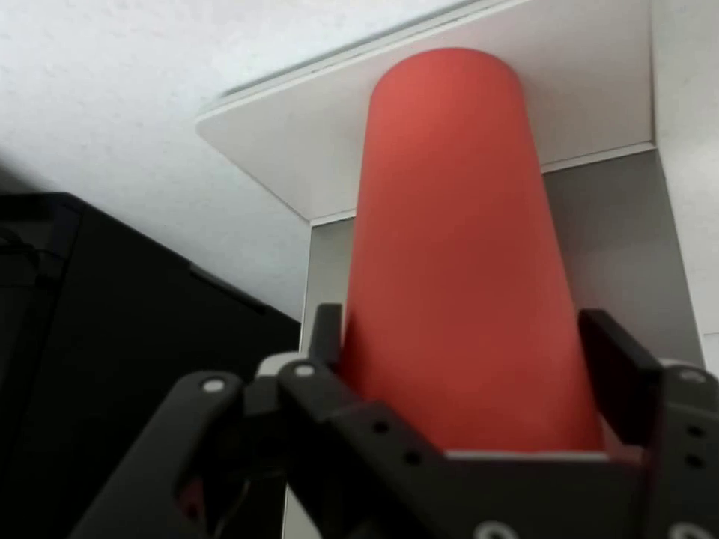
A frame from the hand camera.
Operator: Please compute the straight-line distance between the cup located at x=460, y=225 and the tray located at x=591, y=90. I need it in millimeters. Tell me briefly.
Robot: ~95 millimeters
Operator: The cup located at x=460, y=225 further away than point x=114, y=375? True or false?
Robot: false
Operator: Determine whether the tray located at x=591, y=90 or point x=65, y=160 is closer to the camera. Answer in a sentence.
Robot: That would be the tray located at x=591, y=90.
Operator: How far is it from point x=65, y=160 over to point x=49, y=32, in millimeters? Tell me briefly.
Robot: 96 millimeters or so.
Operator: Check if point x=49, y=32 is closer to camera than point x=56, y=323. True or false?
Robot: true
Operator: Quick sanity check: point x=550, y=334 more than 90 millimeters out from the camera? True or false?
Robot: true
Operator: Determine the distance from point x=550, y=334 to point x=109, y=284. I need it in millimeters. Answer in a sentence.
Robot: That's roughly 291 millimeters.
